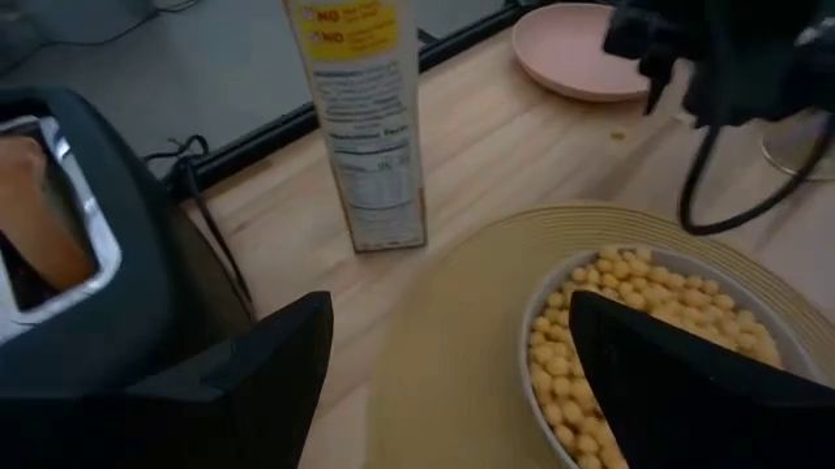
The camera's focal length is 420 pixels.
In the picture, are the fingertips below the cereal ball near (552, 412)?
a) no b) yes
a
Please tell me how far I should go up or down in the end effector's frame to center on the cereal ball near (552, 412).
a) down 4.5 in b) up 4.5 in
a
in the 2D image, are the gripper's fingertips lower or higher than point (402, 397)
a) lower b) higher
b
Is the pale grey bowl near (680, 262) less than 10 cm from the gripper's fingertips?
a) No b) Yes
a
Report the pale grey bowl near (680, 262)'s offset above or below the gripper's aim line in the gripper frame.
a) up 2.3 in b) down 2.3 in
b
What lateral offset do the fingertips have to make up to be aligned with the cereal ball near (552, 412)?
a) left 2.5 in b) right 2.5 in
b
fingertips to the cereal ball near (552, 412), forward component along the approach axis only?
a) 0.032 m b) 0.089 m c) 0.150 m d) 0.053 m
b
